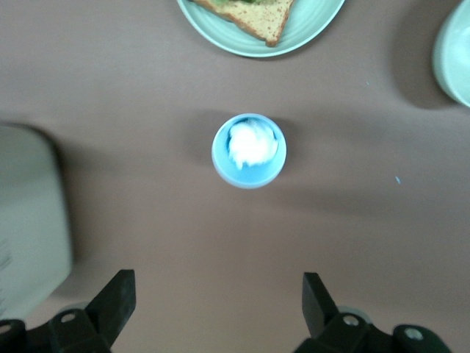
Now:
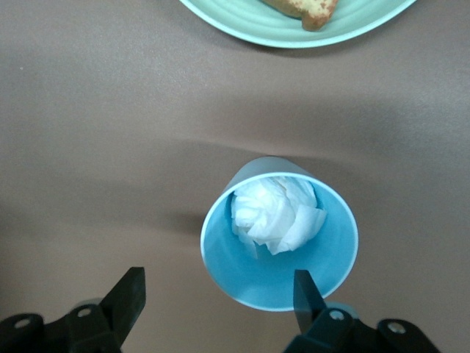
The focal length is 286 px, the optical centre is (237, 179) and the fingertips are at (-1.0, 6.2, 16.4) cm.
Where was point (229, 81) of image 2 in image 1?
[228, 75]
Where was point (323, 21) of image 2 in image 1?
[274, 43]
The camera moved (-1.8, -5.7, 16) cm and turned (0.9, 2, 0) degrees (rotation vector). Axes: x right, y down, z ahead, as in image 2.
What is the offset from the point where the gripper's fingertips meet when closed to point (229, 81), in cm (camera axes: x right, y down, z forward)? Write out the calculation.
Same point in image 1: (228, 75)
Lens distortion: small, but the shift is too small to rely on once the turn is undone
Depth ≈ 19.8 cm
Right of the camera = (x − centre x) × depth / focal length = (229 − 237) × 19.8 / 286 = -0.6 cm
Down from the camera = (y − centre y) × depth / focal length = (81 − 179) × 19.8 / 286 = -6.8 cm
Offset = (right, down, depth) − fingertips = (-0.6, -6.8, 19.8) − (-1.0, 6.2, 16.4) = (0.4, -13.0, 3.4) cm
Between the fingers? no
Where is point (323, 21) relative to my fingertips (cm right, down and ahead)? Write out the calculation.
Same point in image 1: (274, 43)
Lens distortion: small
Corrected for the turn = (274, 43) rotated by (-0.9, -2, 0) degrees = (264, 49)
Disparity in x = 264 − 323 = -59 px
Pixels from centre = 264 − 237 = 27 px
Depth = (focal length × move right − pixels from centre × move ahead) / disparity = (286 × (-1.8) − 27 × 16) / (-59) = (-514.8 − 432) / (-59) = -946.8 / (-59) = 16.0 cm
Right of the camera = (x − centre x) × depth / focal length = (323 − 237) × 16.0 / 286 = 4.8 cm
Down from the camera = (y − centre y) × depth / focal length = (21 − 179) × 16.0 / 286 = -8.8 cm
Offset = (right, down, depth) − fingertips = (4.8, -8.8, 16.0) − (-1.0, 6.2, 16.4) = (5.8, -15.0, -0.4) cm
Between the fingers? no
